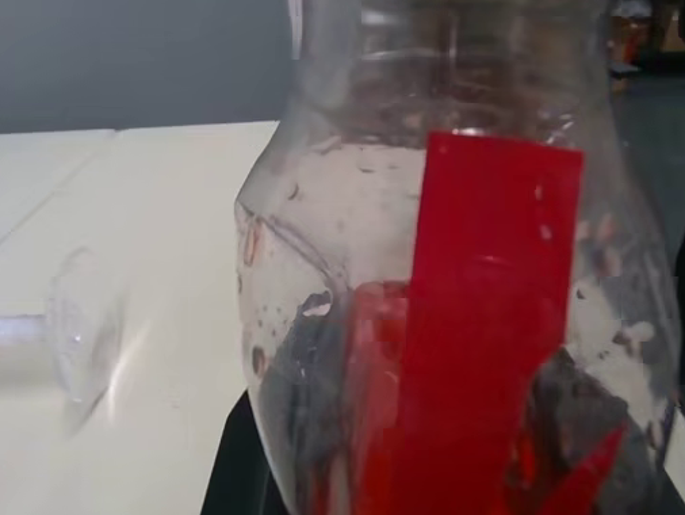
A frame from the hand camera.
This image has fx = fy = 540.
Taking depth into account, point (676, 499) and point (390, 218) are 88mm apart.
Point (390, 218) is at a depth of 139mm.
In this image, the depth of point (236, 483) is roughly 64mm.
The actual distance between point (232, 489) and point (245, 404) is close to 13mm.
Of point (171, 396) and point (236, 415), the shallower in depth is point (236, 415).
